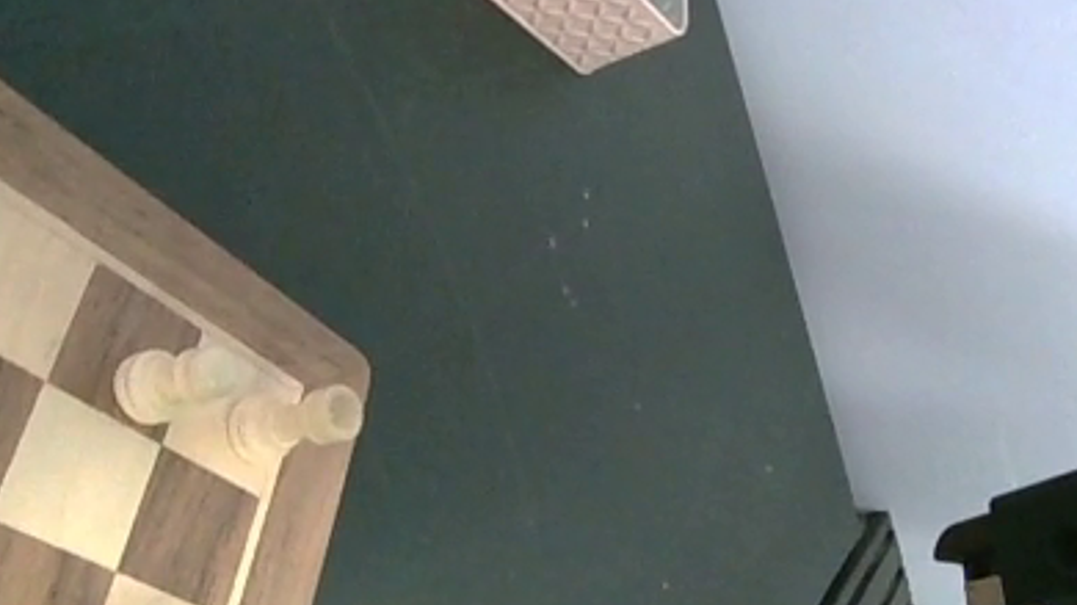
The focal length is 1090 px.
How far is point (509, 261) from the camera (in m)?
0.41
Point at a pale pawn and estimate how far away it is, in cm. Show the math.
Position in the image: (158, 385)
Edges: (116, 399), (242, 357)
Size in the image = √((242 − 116)² + (399 − 357)²) = 133 px
Actual size ≈ 3.0 cm
Depth = focal length × actual size / size in the image = 1090 × 3.0 / 133 = 24.6 cm
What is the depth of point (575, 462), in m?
0.43
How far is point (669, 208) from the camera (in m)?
0.54
